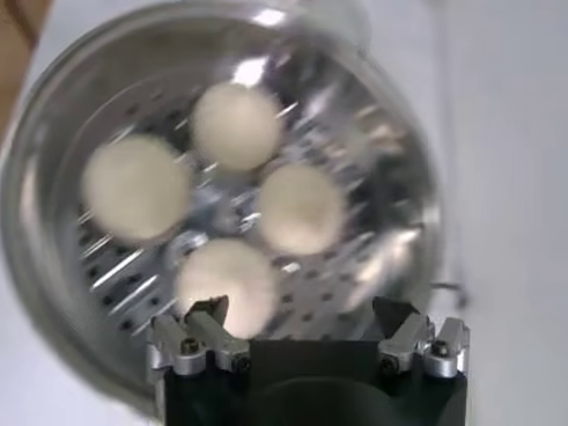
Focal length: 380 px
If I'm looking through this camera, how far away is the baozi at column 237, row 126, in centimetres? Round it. Depth: 31 cm.
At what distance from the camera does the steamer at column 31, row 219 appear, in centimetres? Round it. It's 23 cm away.
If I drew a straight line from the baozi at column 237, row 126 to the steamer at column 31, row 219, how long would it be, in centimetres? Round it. I get 16 cm.
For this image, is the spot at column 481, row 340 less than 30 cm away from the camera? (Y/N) N
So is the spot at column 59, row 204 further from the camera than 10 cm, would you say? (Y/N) Y
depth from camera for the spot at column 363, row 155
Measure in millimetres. Looks like 364 mm.
